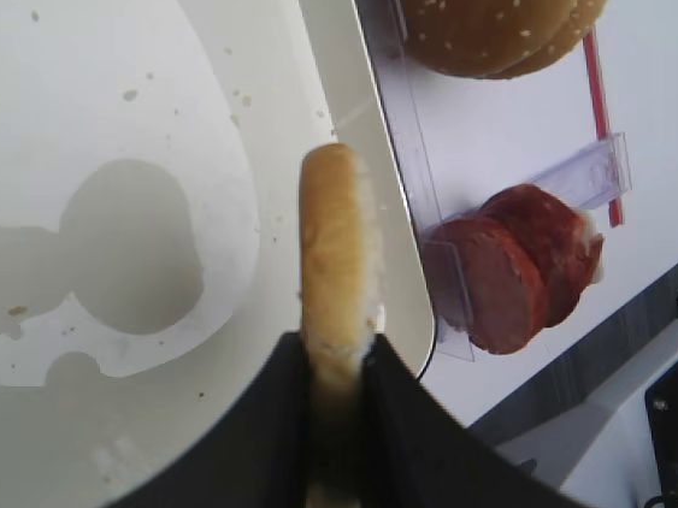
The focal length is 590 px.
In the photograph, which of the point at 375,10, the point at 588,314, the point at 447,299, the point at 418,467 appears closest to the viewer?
the point at 418,467

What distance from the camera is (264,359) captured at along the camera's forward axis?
0.243 metres

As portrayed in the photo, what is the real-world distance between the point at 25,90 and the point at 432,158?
0.573 feet

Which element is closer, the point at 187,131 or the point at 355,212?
the point at 355,212

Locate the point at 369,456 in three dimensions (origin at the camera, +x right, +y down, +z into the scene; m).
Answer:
(0.005, 0.032, 0.094)

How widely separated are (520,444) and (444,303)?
0.198 metres

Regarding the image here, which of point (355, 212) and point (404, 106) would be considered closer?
point (355, 212)

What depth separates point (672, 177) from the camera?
0.410m

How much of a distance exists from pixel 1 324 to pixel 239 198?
9.0 cm

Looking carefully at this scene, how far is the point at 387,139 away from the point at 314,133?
0.101ft

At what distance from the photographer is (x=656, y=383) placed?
37.8 cm

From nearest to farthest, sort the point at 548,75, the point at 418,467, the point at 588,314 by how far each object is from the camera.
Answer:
the point at 418,467
the point at 548,75
the point at 588,314

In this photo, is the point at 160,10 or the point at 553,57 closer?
the point at 160,10

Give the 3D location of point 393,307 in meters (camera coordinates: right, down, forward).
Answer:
(0.025, 0.025, 0.273)

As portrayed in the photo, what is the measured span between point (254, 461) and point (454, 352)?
21.7 centimetres

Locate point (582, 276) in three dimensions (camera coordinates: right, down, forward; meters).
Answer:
(0.107, 0.010, 0.264)

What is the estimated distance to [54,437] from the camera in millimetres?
200

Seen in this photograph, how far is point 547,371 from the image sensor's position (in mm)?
367

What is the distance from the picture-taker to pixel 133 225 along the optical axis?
20.6 cm

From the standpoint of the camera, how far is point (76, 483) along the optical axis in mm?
206

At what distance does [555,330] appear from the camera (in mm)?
357

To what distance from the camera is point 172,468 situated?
7.1cm

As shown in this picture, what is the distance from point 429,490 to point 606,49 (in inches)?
13.93
